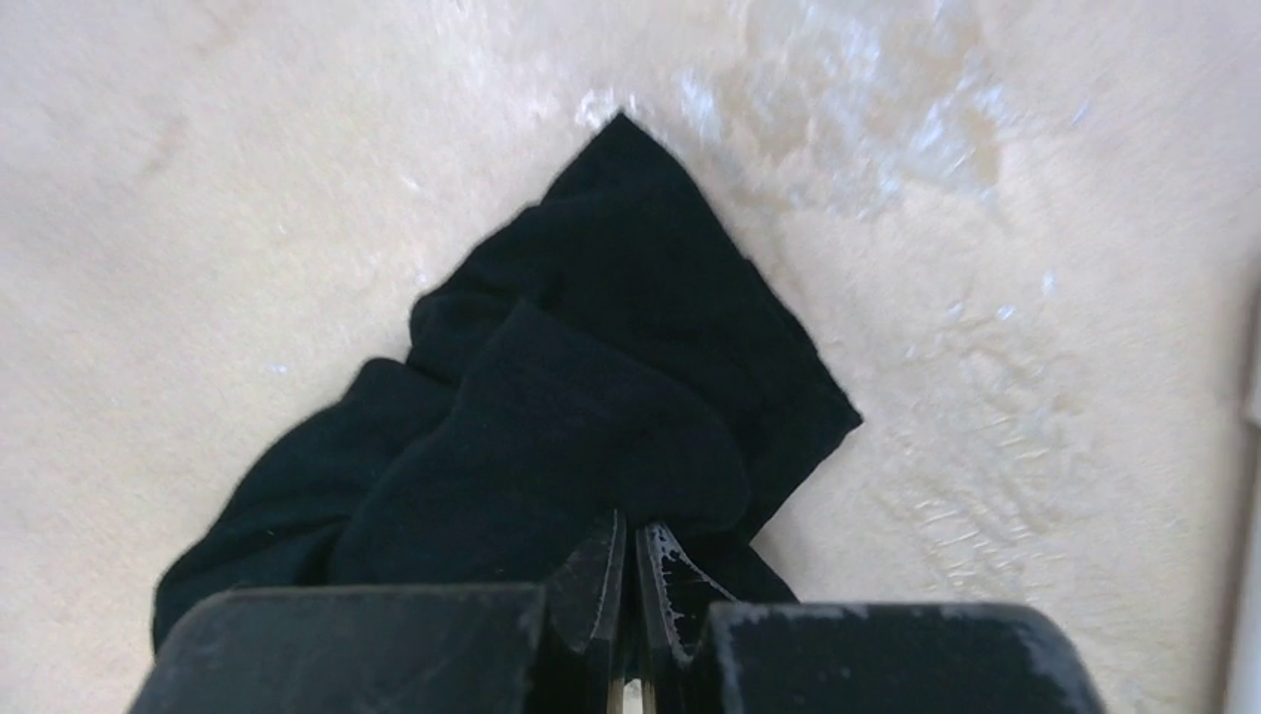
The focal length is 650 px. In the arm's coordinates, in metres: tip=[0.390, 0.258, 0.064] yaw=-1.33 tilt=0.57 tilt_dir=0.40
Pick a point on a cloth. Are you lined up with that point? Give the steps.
Cloth: at (610, 383)
Where the gripper would land: (644, 472)
Offset right in the image ≈ -0.009 m
Offset up in the image ≈ 0.025 m
Image right, in the arm's axes = (cos(yaw), sin(yaw)) = (cos(-1.33), sin(-1.33)) = (0.238, -0.971)
Image up, in the arm's axes = (-sin(yaw), cos(yaw)) = (0.971, 0.238)
Move = offset right * image right + offset up * image up = -0.009 * (0.238, -0.971) + 0.025 * (0.971, 0.238) = (0.022, 0.015) m
Goal = tip + move = (0.390, 0.258) + (0.022, 0.015) = (0.412, 0.273) m
Distance to move = sqrt(0.022^2 + 0.015^2) = 0.027 m
Lined up (within 0.02 m)? 0.027 >= 0.02, so no
